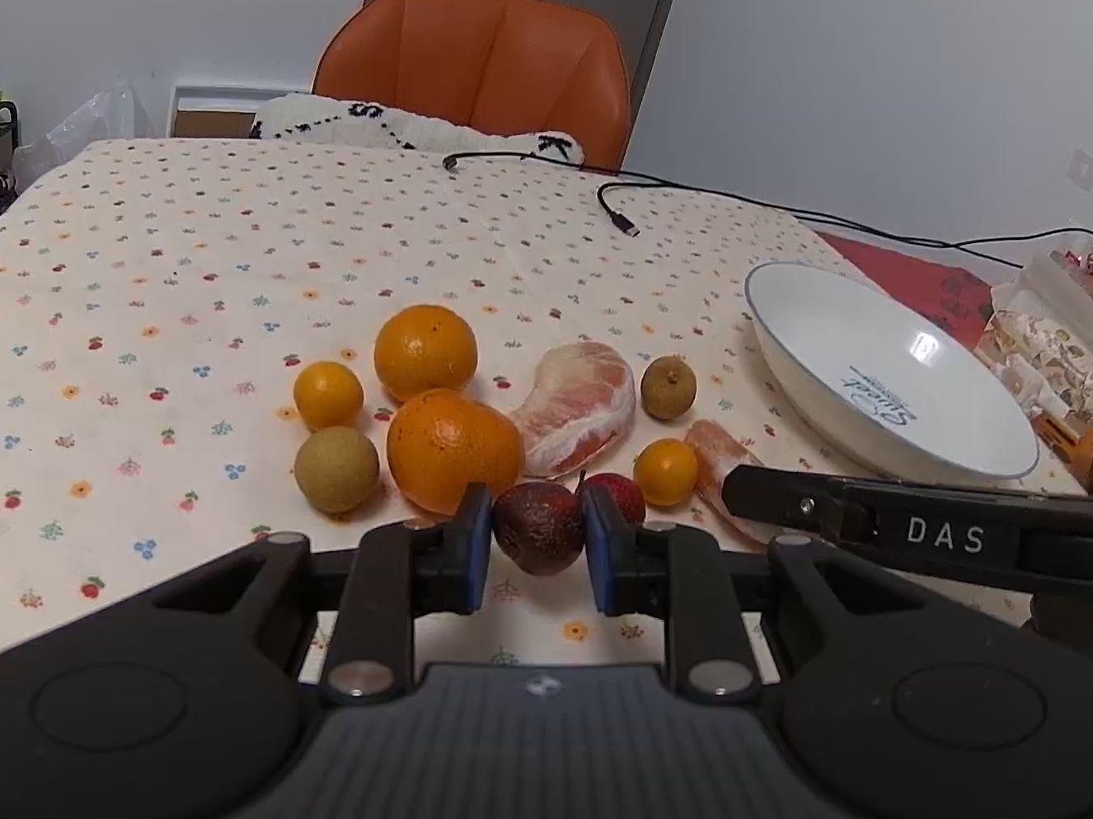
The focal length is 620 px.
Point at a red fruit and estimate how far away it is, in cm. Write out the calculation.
Pixel: (536, 518)
Edges: (538, 481), (538, 575)
Apparent size = 575 − 481 = 94 px
True size ≈ 2.3 cm
Depth = focal length × true size / apparent size = 620 × 2.3 / 94 = 15.2 cm
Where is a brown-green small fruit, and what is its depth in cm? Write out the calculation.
Pixel: (668, 388)
Edges: (668, 356), (668, 420)
Apparent size = 420 − 356 = 64 px
True size ≈ 2.8 cm
Depth = focal length × true size / apparent size = 620 × 2.8 / 64 = 27.1 cm
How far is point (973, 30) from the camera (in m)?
0.774
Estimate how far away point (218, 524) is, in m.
0.161
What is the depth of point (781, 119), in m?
1.259
